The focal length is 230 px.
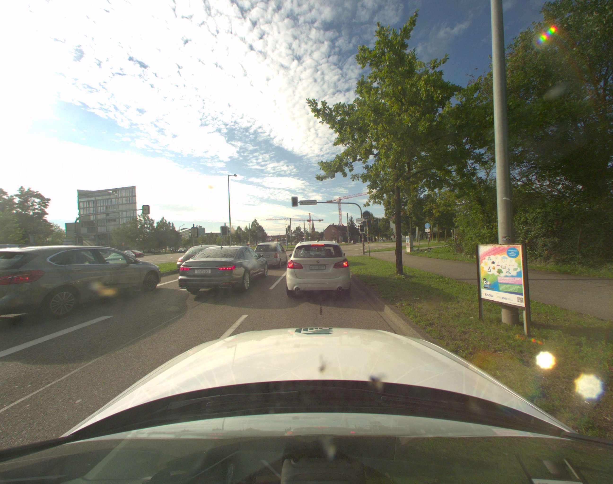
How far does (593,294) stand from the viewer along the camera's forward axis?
470 cm

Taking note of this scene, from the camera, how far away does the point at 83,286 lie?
542cm

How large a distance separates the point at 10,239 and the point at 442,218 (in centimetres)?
5721

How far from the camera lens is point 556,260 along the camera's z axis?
7.65m

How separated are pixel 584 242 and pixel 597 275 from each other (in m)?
1.28

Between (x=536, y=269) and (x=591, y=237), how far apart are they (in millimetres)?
1585

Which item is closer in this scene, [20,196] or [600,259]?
[600,259]

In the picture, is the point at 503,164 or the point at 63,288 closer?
the point at 503,164

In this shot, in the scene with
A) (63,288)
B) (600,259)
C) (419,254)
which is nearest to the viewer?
(63,288)

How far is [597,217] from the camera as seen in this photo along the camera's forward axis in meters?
6.73

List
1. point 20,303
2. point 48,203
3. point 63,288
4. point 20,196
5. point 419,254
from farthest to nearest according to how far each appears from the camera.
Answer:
point 48,203
point 20,196
point 419,254
point 63,288
point 20,303

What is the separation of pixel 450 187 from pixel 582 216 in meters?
3.78

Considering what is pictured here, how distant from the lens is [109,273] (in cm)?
613

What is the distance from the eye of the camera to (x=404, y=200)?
3407 cm

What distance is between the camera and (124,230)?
200 ft

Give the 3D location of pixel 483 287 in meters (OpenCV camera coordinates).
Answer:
(2.77, 0.75, 3.68)

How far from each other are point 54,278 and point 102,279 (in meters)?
1.18

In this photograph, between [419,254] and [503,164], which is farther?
[419,254]

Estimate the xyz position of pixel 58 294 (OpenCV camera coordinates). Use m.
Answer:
(-5.36, 1.14, 4.87)

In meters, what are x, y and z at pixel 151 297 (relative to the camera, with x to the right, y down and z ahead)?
(-4.71, 1.65, 6.79)

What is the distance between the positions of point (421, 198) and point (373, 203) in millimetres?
23525

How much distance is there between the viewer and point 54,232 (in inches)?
1964

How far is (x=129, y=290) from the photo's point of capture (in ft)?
22.2
